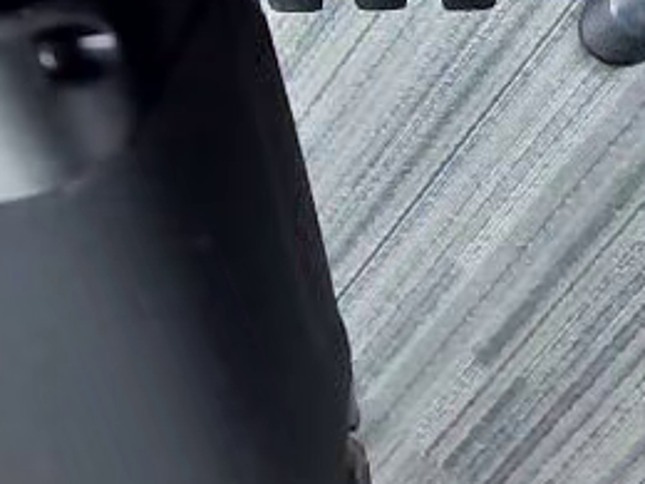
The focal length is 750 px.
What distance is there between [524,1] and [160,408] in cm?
54.1

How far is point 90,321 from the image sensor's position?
0.182 ft

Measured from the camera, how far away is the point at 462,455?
630 millimetres

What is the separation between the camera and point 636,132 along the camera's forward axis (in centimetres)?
53.4

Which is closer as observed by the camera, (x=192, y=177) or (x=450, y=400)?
(x=192, y=177)

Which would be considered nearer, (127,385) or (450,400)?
(127,385)

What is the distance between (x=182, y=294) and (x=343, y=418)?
0.028m

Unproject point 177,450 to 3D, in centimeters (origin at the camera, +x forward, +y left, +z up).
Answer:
(6.0, 1.1, -1.5)

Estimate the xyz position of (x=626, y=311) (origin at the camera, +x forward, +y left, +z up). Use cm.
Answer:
(56.6, -23.3, -5.3)

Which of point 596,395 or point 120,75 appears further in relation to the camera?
point 596,395

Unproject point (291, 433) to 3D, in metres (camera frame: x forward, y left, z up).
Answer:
(0.065, 0.002, -0.016)

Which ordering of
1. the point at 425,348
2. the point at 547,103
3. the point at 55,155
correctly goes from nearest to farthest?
the point at 55,155 → the point at 547,103 → the point at 425,348

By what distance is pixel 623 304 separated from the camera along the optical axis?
1.854ft

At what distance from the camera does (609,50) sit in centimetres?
51.7

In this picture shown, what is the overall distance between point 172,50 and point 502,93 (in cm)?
53.4

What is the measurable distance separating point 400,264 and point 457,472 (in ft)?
0.576

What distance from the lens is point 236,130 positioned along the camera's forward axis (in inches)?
2.34

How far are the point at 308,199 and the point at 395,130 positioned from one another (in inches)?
20.47

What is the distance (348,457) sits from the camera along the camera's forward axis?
3.10 inches

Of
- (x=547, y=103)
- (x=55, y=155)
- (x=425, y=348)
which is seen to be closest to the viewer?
(x=55, y=155)

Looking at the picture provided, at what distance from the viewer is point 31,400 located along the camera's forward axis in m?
0.058

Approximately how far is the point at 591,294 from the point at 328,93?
26.0 centimetres

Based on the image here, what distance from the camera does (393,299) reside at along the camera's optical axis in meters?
0.618
